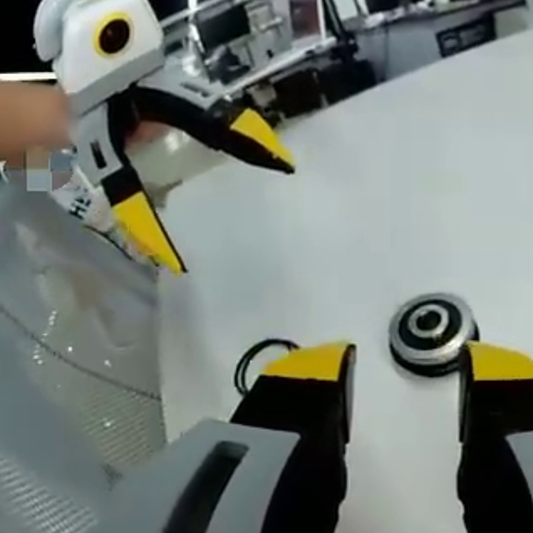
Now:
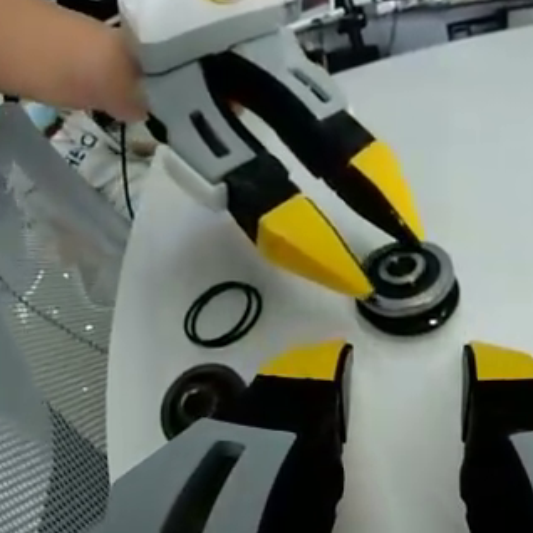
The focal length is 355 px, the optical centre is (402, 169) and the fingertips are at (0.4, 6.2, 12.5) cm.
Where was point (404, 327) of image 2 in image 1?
[432, 370]
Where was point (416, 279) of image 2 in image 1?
[442, 331]
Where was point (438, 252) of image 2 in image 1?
[457, 302]
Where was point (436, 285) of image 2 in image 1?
[459, 334]
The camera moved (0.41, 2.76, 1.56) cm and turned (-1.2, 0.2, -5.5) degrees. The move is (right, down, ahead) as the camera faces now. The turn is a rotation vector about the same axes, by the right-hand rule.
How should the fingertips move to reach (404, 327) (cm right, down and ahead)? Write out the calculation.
Match in image 1: (432, 370)
Lens distortion: too large to triangulate
Depth ≈ 13.1 cm
Right of the camera ≈ 0.1 cm
Down from the camera ≈ 6.3 cm
From the fingertips = (right, down, depth) − fingertips = (0.1, 6.3, 13.1) − (0.4, 6.2, 12.5) = (-0.3, 0.1, 0.6) cm
Between the fingers? maybe
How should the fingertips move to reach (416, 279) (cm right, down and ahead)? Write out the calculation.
Match in image 1: (442, 331)
Lens distortion: too large to triangulate
Depth ≈ 13.5 cm
Right of the camera = (x − centre x) × depth / focal length = (416 − 402) × 13.5 / 355 = 0.5 cm
Down from the camera = (y − centre y) × depth / focal length = (279 − 169) × 13.5 / 355 = 4.2 cm
From the fingertips = (right, down, depth) − fingertips = (0.5, 4.2, 13.5) − (0.4, 6.2, 12.5) = (0.1, -2.0, 1.0) cm
Between the fingers? no
